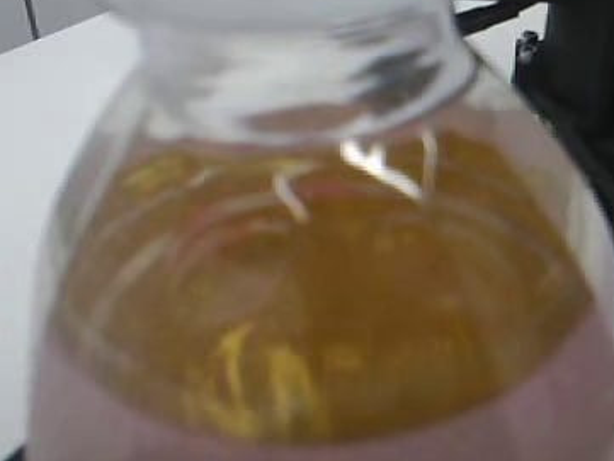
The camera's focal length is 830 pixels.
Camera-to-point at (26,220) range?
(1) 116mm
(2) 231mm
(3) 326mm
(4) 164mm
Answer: 3
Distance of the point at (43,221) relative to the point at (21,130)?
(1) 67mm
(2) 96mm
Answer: 1
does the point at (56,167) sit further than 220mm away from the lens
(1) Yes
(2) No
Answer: 1
